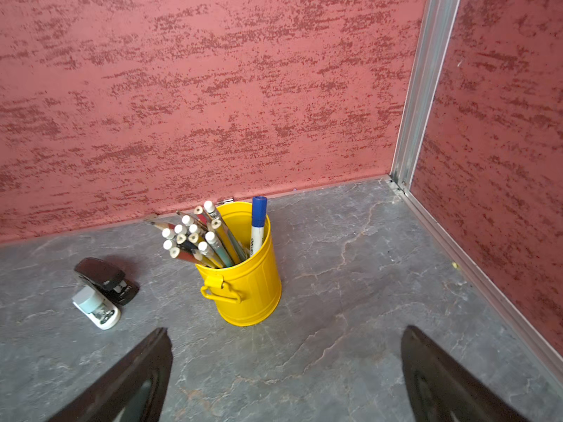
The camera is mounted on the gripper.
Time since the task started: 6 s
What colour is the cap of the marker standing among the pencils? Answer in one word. Blue
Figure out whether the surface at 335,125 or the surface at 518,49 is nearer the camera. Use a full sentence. Between the surface at 518,49 and the surface at 335,125, the one more in the foreground is the surface at 518,49.
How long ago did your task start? Your task started 6 seconds ago.
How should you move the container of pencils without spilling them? Grip it firmly by its sides and keep it upright as you move it slowly.
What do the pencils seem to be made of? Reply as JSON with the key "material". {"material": "wood"}
